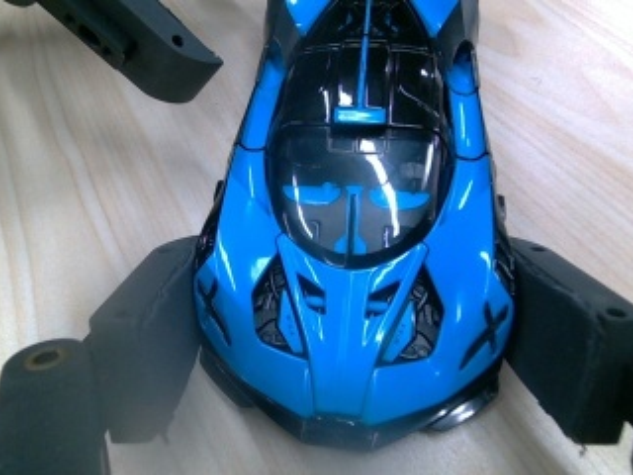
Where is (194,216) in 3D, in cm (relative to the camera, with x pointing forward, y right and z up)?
(12.9, -3.7, 0.6)

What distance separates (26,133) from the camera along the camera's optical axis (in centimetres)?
15.4

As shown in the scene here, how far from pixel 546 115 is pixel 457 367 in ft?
0.344

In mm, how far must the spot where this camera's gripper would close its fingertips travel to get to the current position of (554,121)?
87

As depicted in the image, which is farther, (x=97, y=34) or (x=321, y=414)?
(x=97, y=34)

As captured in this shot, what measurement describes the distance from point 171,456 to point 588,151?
14.2 centimetres

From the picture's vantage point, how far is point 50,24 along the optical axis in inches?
7.52

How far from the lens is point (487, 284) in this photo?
7.6 cm

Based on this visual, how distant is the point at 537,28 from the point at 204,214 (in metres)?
0.142

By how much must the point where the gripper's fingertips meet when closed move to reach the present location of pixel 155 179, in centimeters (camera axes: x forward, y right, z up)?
(2.6, -5.8, 2.5)

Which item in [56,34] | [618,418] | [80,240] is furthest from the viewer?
[56,34]

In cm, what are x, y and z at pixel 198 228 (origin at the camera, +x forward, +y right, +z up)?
(12.7, -3.5, 0.3)

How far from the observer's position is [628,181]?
125mm

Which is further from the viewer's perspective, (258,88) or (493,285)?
(258,88)

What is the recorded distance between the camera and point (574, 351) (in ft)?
0.219

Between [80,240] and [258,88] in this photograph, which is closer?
[258,88]

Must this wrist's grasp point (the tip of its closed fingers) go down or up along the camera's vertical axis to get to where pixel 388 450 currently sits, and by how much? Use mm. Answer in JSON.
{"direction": "down", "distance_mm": 40}

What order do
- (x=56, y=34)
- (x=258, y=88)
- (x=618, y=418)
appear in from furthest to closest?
(x=56, y=34) → (x=258, y=88) → (x=618, y=418)

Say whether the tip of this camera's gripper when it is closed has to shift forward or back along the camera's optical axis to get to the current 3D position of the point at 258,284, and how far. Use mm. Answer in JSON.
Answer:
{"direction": "back", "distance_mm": 35}

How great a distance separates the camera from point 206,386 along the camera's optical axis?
102 mm

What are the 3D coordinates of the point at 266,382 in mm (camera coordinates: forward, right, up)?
(73, -9, -25)

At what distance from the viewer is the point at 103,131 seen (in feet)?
0.498

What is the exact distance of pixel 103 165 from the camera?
0.143 meters

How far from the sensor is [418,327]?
7.3 cm

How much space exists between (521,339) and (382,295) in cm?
2.8
